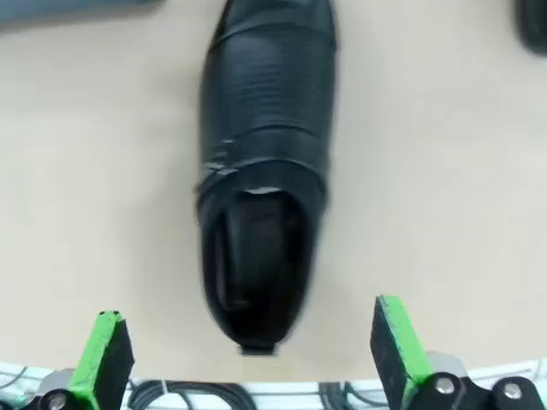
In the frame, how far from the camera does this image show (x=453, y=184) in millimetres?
330

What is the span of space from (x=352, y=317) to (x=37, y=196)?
27.9cm

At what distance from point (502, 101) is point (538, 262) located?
15.4 cm

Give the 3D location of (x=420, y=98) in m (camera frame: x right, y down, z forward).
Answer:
(0.113, -0.082, 0.313)

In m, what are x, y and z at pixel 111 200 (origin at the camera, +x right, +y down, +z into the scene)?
(-0.125, -0.004, 0.317)

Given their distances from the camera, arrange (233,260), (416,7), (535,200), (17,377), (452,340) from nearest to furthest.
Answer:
(233,260), (416,7), (535,200), (452,340), (17,377)

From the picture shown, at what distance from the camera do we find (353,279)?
343mm

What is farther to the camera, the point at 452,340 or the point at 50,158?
the point at 452,340

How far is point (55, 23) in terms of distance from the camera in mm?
282

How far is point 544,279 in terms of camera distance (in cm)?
35.6

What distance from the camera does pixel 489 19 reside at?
30.0cm

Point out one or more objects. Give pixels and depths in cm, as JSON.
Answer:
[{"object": "table", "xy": [5, 158], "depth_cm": 30.3}]

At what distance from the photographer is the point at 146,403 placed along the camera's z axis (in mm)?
496

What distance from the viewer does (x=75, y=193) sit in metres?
0.31

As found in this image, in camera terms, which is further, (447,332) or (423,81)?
(447,332)

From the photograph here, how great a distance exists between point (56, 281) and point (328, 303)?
23.0 cm

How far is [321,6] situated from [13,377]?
59.5 cm

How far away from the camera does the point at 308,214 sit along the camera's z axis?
0.756 feet
